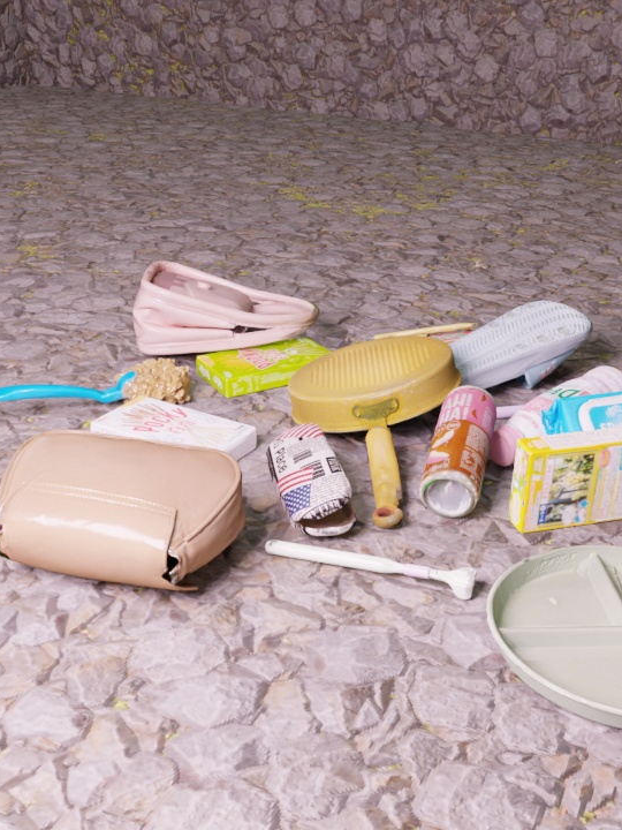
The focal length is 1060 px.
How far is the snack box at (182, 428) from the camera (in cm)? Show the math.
Opposite edges: (97, 417), (255, 446)
Real size ≈ 16.9 cm
Size in pixels = √((255 - 97)² + (446 - 417)²) = 161 px
Depth = focal length × real size / size in pixels = 1060 × 16.9 / 161 = 111.3 cm
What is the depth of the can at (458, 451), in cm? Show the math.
Opposite edges: (474, 386), (442, 516)
Real size ≈ 13.2 cm
Size in pixels = √((474 - 442)² + (516 - 386)²) = 134 px
Depth = focal length × real size / size in pixels = 1060 × 13.2 / 134 = 104.4 cm
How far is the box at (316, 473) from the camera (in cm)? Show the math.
Opposite edges: (287, 429), (336, 536)
Real size ≈ 11.2 cm
Size in pixels = √((336 - 287)² + (536 - 429)²) = 118 px
Depth = focal length × real size / size in pixels = 1060 × 11.2 / 118 = 100.6 cm
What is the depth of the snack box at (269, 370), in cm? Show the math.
Opposite edges: (198, 374), (328, 351)
Real size ≈ 16.4 cm
Size in pixels = √((328 - 198)² + (374 - 351)²) = 132 px
Depth = focal length × real size / size in pixels = 1060 × 16.4 / 132 = 131.7 cm
